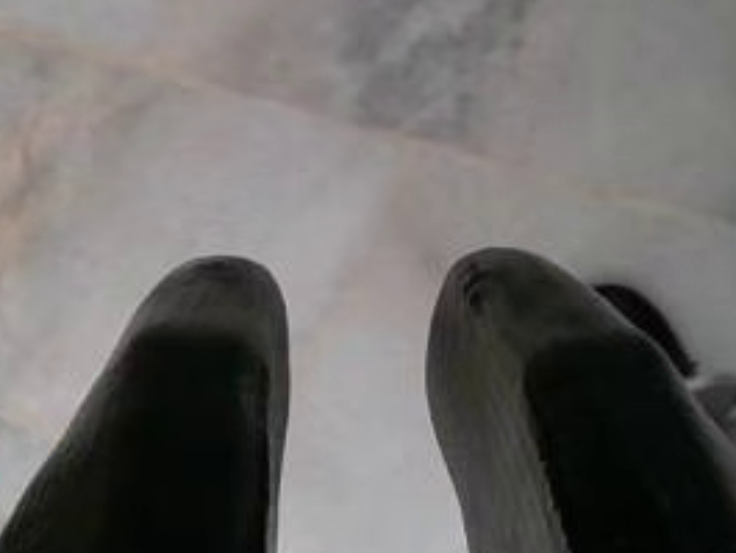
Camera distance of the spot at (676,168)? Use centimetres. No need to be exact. 65 centimetres
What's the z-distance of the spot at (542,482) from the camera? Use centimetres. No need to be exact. 7 centimetres
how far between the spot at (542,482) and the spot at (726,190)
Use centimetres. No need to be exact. 61 centimetres
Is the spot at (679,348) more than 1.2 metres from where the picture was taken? no
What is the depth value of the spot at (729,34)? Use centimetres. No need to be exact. 64 centimetres
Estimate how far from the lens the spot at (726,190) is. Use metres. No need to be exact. 0.64 metres
